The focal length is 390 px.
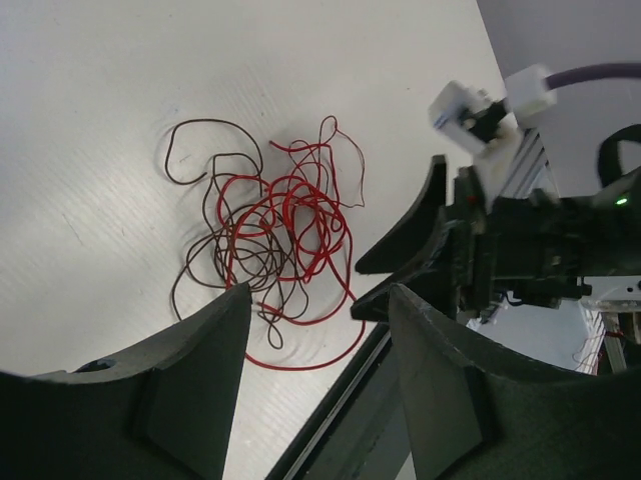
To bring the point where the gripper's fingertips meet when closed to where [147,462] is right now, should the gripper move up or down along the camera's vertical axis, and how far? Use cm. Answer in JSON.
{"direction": "down", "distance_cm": 2.1}

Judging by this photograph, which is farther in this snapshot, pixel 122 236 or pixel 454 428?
pixel 122 236

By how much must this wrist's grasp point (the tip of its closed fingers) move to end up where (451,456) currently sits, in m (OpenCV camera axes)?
(0.027, 0.025, -0.072)

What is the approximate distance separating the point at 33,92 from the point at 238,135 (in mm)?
144

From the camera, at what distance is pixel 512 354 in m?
0.08

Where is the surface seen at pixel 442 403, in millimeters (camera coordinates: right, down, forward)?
(25, 34, 83)

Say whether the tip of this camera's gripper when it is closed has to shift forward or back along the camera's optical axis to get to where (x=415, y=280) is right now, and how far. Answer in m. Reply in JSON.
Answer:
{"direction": "forward", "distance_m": 0.114}

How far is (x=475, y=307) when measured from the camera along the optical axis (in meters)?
0.27

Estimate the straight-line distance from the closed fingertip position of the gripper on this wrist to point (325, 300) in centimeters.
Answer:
25.8

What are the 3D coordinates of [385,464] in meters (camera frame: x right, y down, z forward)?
(0.074, 0.260, 0.465)

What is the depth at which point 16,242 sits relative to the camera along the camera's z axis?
24.5cm

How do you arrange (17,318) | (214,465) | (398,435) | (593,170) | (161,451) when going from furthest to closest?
(593,170) → (398,435) → (17,318) → (214,465) → (161,451)

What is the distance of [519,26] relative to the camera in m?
0.60

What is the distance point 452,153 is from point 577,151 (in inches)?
12.02

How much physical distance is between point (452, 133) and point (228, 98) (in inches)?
7.74

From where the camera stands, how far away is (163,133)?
11.78 inches

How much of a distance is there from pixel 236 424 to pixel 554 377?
0.34m

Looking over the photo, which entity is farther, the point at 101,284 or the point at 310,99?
the point at 310,99

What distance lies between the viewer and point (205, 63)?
1.043ft

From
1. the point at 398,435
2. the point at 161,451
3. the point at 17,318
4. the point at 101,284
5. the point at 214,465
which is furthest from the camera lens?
the point at 398,435

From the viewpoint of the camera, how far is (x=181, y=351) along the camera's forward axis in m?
0.08

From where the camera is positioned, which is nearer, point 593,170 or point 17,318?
point 17,318

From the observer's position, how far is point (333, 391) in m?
0.42

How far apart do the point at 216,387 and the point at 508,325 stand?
648 mm

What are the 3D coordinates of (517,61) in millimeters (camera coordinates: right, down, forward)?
(319, -303, 638)

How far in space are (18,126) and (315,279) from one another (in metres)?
0.26

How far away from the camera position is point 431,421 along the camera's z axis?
0.09m
